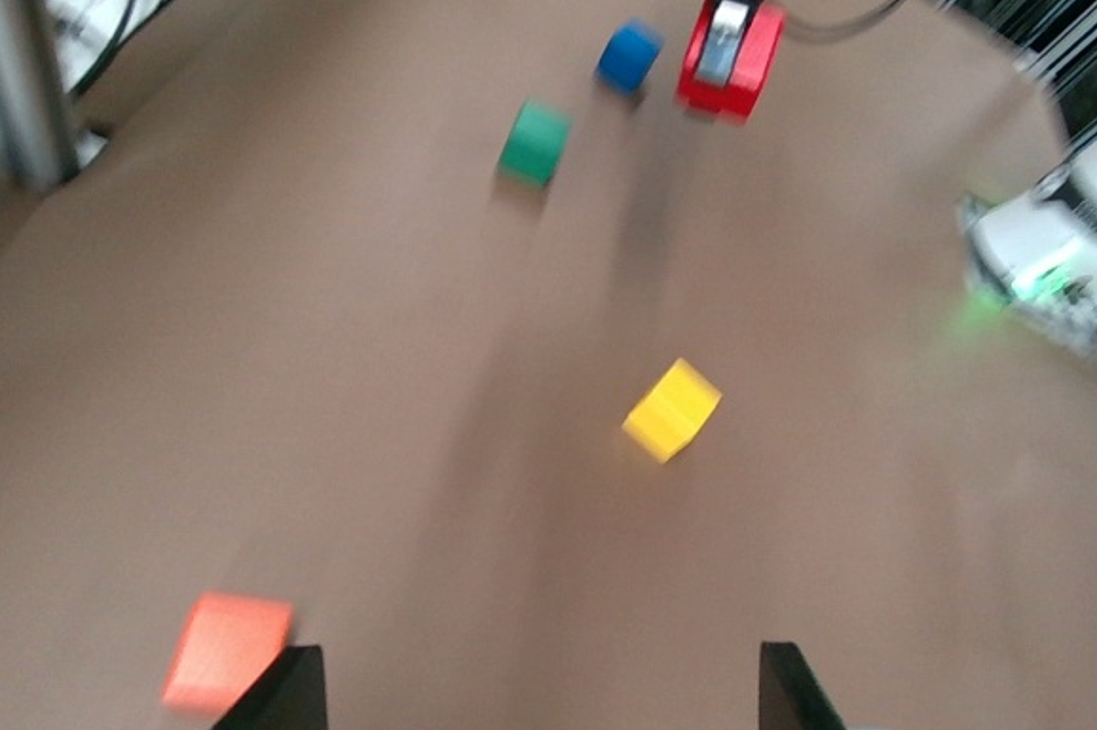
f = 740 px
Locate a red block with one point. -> <754, 57>
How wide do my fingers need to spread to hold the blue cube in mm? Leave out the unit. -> 55
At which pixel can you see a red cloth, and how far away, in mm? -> Can't see any red cloth
